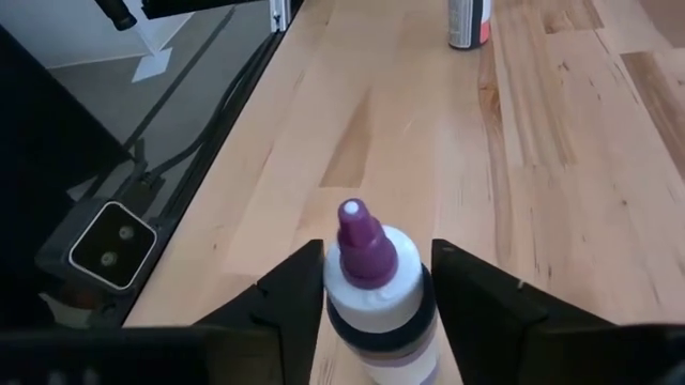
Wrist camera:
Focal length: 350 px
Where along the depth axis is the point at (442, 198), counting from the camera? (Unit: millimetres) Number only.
216

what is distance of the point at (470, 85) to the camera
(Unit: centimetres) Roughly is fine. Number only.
28

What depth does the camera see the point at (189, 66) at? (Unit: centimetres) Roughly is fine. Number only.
224

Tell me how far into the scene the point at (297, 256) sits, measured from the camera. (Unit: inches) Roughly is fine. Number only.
4

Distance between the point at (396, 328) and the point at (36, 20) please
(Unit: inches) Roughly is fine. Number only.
137

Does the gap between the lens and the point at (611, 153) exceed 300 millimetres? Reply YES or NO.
NO

